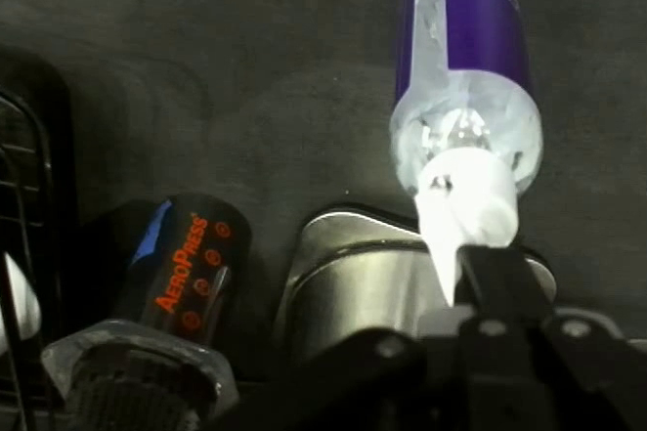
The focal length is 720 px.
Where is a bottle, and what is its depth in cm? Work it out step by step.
Location: (466, 127)
Edges: (391, 122), (531, 96)
Span in pixels = √((531 - 391)² + (122 - 96)²) = 142 px
Actual span ≈ 4.3 cm
Distance = focal length · actual span / span in pixels = 720 · 4.3 / 142 = 21.8 cm
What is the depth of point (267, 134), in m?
0.404
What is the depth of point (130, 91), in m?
0.393
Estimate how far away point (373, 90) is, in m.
0.377
